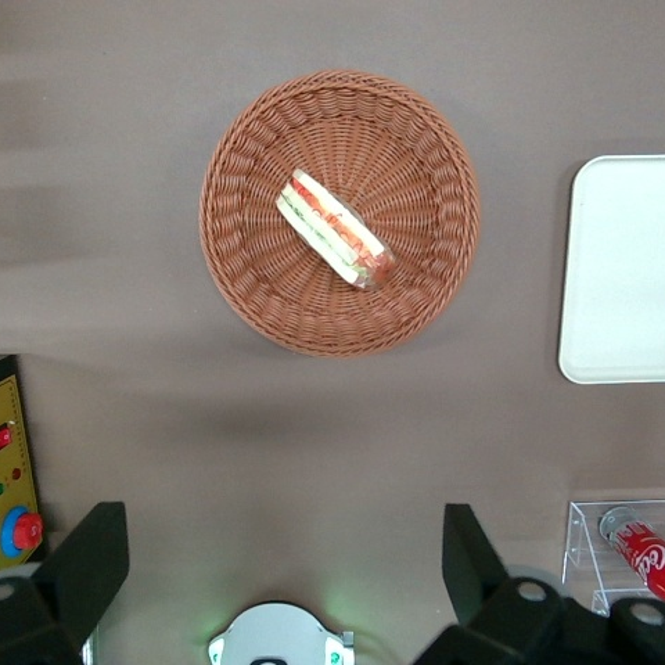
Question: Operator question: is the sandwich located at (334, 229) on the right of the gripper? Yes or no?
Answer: Yes.

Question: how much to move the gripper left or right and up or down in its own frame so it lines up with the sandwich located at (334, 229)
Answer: Right: 19 mm, up: 98 mm.

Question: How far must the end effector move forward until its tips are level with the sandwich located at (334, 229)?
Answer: Approximately 380 mm.

